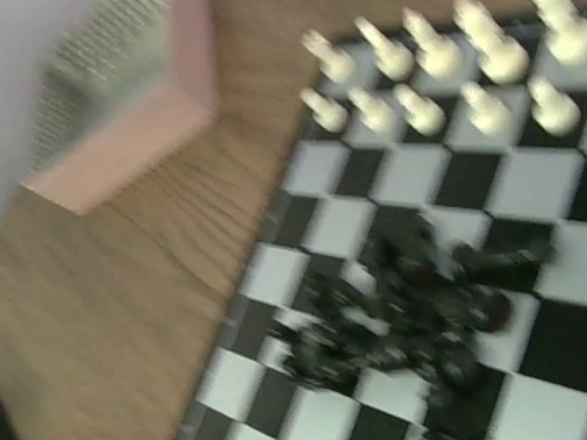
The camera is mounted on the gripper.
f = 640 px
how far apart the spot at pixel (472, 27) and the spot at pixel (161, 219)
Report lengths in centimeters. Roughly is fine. approx 26 cm
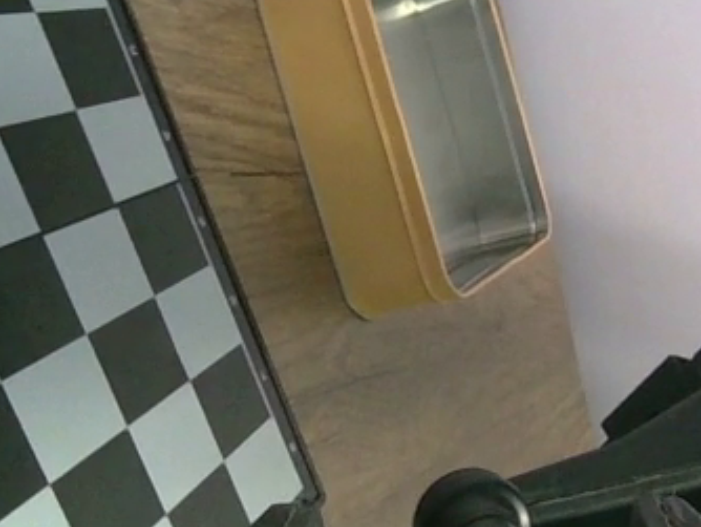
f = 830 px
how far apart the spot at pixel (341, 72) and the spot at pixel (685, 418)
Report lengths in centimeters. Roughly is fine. approx 29 cm
